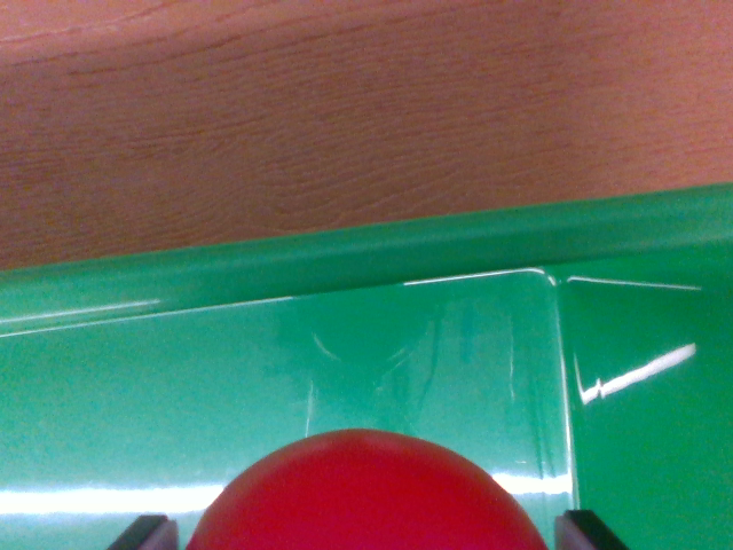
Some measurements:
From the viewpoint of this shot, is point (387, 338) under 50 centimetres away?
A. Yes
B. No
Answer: A
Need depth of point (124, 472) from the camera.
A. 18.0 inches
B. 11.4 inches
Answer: B
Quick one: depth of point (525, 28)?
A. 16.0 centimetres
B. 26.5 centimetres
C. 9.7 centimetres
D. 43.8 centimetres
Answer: B
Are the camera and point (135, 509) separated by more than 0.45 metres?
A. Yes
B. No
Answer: B
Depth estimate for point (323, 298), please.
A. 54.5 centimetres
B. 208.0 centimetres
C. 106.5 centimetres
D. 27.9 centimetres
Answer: D
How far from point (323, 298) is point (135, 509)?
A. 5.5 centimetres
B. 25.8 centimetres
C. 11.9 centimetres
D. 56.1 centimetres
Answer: C
